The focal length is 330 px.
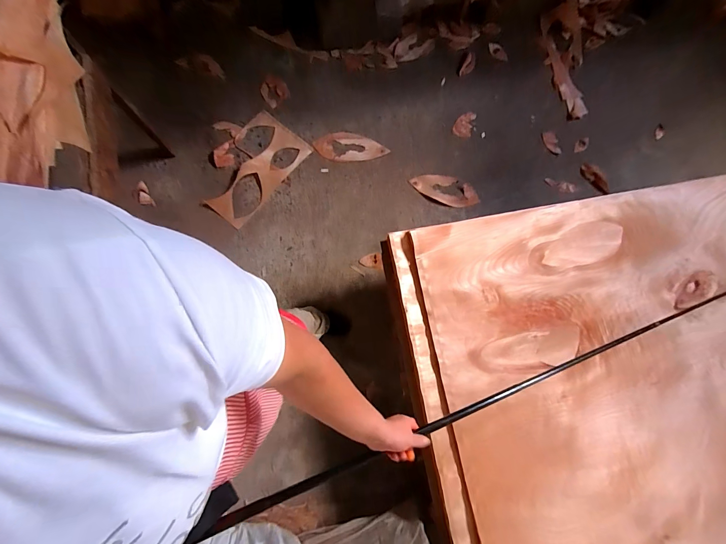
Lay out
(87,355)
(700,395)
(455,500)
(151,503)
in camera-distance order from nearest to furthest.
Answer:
1. (87,355)
2. (151,503)
3. (455,500)
4. (700,395)

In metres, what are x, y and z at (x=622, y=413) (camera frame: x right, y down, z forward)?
(0.878, 0.477, 1.105)

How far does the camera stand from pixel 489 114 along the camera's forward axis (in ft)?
5.05

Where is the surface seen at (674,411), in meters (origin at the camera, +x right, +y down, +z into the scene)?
(1.077, 0.483, 1.130)

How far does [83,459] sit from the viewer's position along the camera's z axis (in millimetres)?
166

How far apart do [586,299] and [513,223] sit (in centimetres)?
36.1

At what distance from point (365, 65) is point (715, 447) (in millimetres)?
2050

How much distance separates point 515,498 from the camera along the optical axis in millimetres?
1018

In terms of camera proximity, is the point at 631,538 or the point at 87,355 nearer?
the point at 87,355

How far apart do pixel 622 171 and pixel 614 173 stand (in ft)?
0.12

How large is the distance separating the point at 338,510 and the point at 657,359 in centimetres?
127.0

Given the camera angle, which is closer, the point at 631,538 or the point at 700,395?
the point at 631,538

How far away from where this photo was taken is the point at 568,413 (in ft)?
3.50

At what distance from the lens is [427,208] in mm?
1503

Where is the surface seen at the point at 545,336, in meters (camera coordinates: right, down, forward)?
(0.614, 0.216, 1.102)

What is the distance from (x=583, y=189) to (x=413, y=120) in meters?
0.86

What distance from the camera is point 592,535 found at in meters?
1.03

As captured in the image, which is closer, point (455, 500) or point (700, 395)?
point (455, 500)

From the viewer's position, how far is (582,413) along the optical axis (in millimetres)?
1075

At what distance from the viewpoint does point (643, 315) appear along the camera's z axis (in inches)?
45.38

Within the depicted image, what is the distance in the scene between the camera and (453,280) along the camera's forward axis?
1086mm

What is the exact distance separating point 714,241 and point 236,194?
186.9 cm

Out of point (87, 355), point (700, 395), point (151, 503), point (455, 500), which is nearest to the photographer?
point (87, 355)
